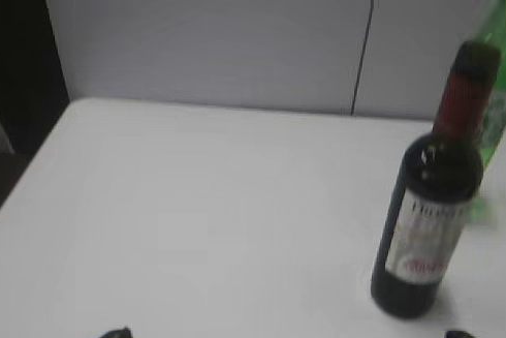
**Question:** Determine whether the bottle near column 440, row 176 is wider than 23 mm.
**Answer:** Yep.

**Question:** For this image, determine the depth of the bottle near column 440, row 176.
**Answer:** Approximately 362 mm.

